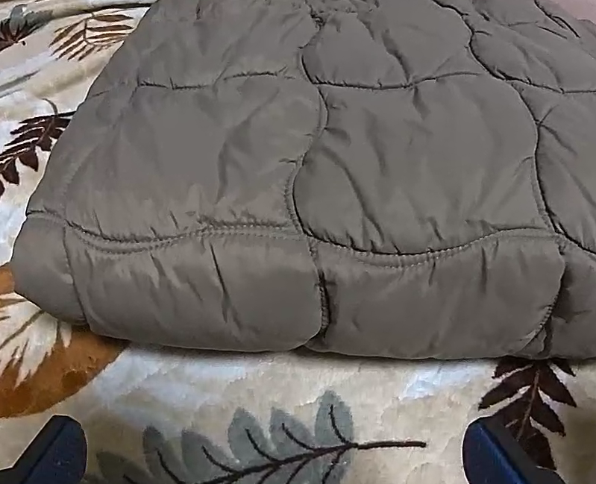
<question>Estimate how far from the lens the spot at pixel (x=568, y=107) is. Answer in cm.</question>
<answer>Roughly 19.2 cm from the viewpoint.</answer>
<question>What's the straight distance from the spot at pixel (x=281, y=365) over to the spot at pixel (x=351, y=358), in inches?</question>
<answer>Looks like 1.4 in.</answer>
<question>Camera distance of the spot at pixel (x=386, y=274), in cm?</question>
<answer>I'd estimate 15.9 cm.</answer>
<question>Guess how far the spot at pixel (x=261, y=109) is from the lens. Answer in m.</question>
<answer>It's 0.200 m away.</answer>
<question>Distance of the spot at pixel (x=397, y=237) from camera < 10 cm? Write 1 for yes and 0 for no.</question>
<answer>0</answer>
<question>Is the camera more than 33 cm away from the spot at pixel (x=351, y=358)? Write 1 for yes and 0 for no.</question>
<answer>0</answer>
